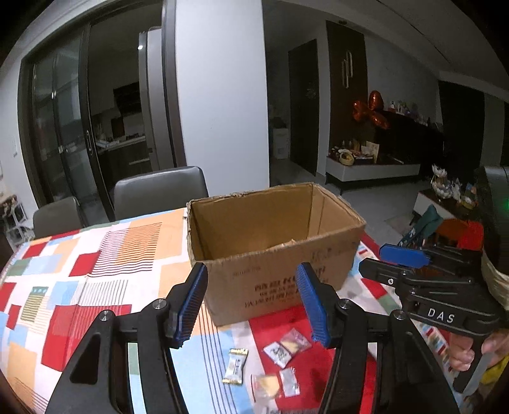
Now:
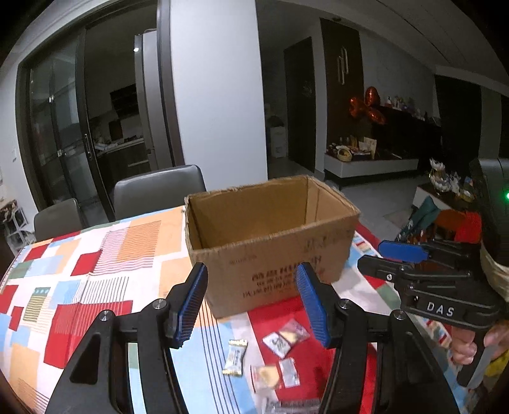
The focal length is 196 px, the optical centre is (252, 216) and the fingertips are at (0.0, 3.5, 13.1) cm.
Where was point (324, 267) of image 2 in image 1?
[327, 277]
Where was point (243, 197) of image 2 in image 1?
[246, 203]
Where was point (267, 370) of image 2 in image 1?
[267, 379]
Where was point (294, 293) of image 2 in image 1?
[296, 302]
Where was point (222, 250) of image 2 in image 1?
[226, 261]
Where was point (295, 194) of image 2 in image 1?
[299, 202]
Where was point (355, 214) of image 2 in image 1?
[360, 225]
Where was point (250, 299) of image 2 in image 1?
[252, 308]
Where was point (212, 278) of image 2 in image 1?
[214, 286]
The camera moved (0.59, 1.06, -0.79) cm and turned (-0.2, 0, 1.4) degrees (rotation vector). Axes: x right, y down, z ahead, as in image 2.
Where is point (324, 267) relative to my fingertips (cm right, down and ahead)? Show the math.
Same point in image 1: (327, 277)
Lens distortion: small
With the camera's turn undone = (327, 277) rotated by (0.2, 0, -1.4) degrees = (328, 274)
Parallax in y = 274 - 267 = 7 px, too small to triangulate
Depth by eye ≈ 27.9 cm
Right of the camera ≈ 11.1 cm
Down from the camera ≈ 7.8 cm
From the fingertips = (right, down, depth) - fingertips = (11.1, 7.8, 27.9) - (0.0, 3.5, 13.1) = (11.1, 4.3, 14.8) cm
Between the fingers? no
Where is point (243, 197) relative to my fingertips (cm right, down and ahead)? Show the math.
Same point in image 1: (246, 203)
Lens distortion: small
With the camera's turn undone = (246, 203) rotated by (0.2, 0, -1.4) degrees = (246, 202)
Parallax in y = 202 - 197 = 5 px, too small to triangulate
Depth by eye ≈ 34.2 cm
Right of the camera = (x - centre x) × depth / focal length = (243 - 252) × 34.2 / 196 = -1.6 cm
Down from the camera = (y - centre y) × depth / focal length = (197 - 216) × 34.2 / 196 = -3.3 cm
From the fingertips = (right, down, depth) - fingertips = (-1.6, -3.3, 34.2) - (0.0, 3.5, 13.1) = (-1.6, -6.8, 21.1) cm
Between the fingers? no
